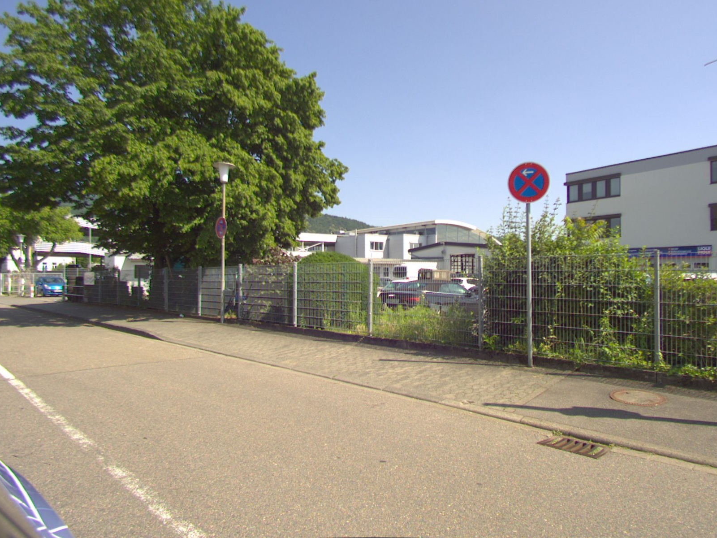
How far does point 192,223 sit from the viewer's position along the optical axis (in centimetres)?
1444

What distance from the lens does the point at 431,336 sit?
853 centimetres

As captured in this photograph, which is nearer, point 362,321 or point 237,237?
point 362,321

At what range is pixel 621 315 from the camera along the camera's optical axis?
6.42 metres

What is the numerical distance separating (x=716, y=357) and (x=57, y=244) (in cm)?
5455

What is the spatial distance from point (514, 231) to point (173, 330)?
9460 millimetres

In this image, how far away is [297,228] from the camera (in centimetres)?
1931

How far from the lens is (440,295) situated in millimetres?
7761

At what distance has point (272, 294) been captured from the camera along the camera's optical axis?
12.3 meters

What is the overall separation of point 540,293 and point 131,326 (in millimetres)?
11903

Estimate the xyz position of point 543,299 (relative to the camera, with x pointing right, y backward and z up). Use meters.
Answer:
(2.84, -6.75, -0.46)

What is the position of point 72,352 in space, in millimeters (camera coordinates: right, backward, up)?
(-5652, -9092, -1610)

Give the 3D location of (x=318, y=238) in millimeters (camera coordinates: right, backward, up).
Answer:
(-6888, -77985, 5129)

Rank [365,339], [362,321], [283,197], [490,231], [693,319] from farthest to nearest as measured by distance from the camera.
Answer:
[283,197] > [362,321] > [365,339] > [490,231] > [693,319]

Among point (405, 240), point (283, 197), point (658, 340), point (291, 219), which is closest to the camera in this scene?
point (658, 340)

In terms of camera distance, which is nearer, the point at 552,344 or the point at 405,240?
the point at 552,344

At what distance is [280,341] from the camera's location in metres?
10.1

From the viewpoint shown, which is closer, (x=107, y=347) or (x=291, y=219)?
(x=107, y=347)

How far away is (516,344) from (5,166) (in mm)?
15993

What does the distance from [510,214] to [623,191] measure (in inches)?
1457

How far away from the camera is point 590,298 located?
6632mm

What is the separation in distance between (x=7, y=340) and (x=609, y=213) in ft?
137

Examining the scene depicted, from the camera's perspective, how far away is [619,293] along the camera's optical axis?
651cm
